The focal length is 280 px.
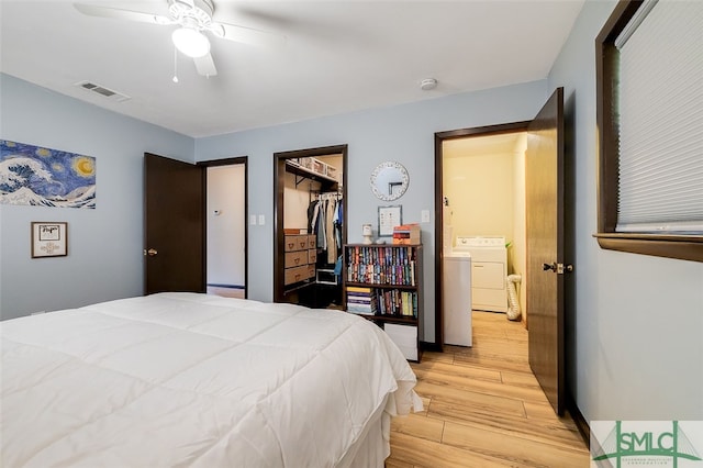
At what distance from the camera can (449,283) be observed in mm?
2859

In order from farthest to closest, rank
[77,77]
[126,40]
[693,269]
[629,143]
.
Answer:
[77,77], [126,40], [629,143], [693,269]

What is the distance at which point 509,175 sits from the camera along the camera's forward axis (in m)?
4.46

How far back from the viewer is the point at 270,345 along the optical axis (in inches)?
41.8

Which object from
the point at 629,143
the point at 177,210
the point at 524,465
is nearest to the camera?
the point at 629,143

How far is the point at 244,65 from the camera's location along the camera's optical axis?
2.14 m

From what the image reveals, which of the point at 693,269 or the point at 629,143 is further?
the point at 629,143

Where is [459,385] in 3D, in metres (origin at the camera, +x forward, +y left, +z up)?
(2.09, -0.80, -1.12)

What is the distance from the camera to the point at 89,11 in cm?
129

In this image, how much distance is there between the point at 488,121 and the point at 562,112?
2.99 ft

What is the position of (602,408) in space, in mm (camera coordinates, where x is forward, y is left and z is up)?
(1365, -1212, -840)

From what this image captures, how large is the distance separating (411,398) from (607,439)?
91 centimetres

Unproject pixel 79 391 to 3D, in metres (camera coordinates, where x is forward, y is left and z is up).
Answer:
(0.75, 0.73, -0.42)

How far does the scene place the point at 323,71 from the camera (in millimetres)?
2242

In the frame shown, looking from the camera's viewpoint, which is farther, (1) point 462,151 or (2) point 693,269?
(1) point 462,151

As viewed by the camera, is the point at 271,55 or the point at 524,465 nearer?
the point at 524,465

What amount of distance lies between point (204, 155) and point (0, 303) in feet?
7.72

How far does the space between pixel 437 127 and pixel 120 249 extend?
3.49 meters

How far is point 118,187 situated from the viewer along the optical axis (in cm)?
297

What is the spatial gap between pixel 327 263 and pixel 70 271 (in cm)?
287

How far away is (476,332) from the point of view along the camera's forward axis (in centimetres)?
320

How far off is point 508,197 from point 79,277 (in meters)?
5.43

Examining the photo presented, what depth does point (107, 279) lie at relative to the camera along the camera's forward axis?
2875 millimetres
